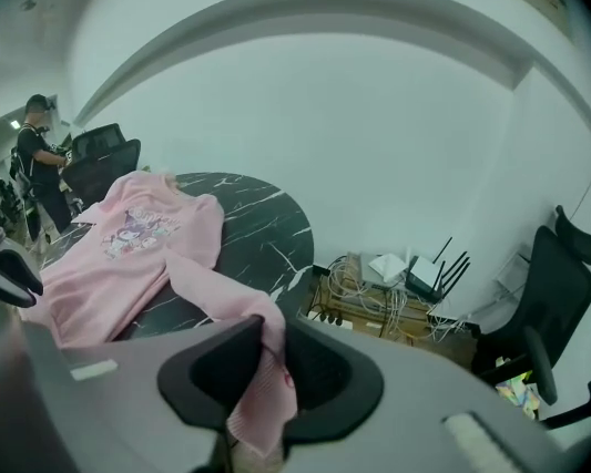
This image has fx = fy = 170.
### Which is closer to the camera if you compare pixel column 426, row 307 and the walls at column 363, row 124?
the walls at column 363, row 124

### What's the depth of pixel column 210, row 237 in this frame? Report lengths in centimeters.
30.0 centimeters

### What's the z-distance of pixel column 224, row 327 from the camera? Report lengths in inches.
3.2 inches

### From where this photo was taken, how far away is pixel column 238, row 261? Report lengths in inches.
10.9 inches

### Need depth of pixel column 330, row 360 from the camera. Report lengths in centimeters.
6.7 centimeters

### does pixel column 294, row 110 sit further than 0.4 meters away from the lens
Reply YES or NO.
YES

